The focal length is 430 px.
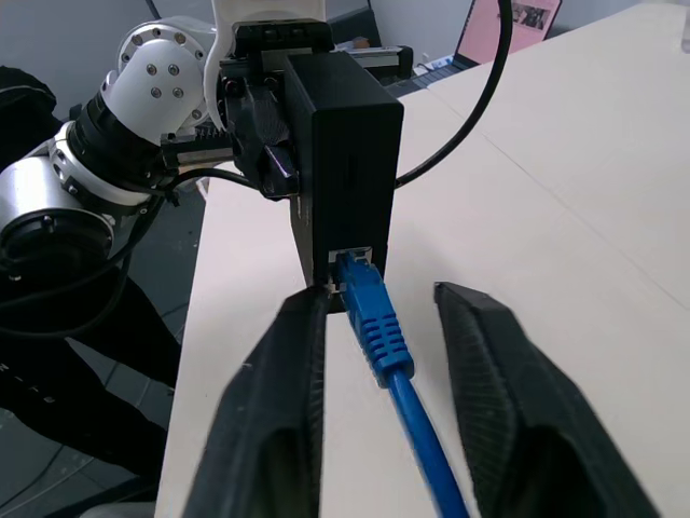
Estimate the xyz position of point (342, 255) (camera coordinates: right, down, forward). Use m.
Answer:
(0.001, -0.001, 0.127)

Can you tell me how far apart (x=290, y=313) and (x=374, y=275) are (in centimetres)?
4.2

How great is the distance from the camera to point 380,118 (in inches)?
4.15

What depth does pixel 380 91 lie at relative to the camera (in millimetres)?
111

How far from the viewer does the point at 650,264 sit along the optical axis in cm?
30.8

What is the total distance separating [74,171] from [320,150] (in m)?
0.199

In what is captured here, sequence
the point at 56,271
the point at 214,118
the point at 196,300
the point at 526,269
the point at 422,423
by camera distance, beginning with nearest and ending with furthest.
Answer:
the point at 422,423 → the point at 214,118 → the point at 56,271 → the point at 526,269 → the point at 196,300

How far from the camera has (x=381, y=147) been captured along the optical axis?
0.110m

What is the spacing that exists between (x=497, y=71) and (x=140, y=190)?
0.210 meters

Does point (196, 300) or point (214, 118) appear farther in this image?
point (196, 300)

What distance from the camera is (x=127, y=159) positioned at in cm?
23.8

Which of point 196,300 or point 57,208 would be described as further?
point 196,300

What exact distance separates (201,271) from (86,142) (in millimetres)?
255

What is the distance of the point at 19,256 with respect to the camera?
24.3cm

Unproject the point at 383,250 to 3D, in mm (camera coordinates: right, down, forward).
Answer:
(13, -2, 130)

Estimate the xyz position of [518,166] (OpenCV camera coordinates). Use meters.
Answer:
(0.185, -0.095, 0.440)

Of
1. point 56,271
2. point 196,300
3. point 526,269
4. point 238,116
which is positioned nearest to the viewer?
point 238,116

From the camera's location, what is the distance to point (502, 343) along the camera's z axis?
70 millimetres

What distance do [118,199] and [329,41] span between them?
16.5 cm

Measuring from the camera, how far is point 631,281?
30.4cm

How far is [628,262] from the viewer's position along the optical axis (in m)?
0.316

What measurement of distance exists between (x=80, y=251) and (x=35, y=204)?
0.117 feet

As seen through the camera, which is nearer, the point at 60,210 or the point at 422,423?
the point at 422,423
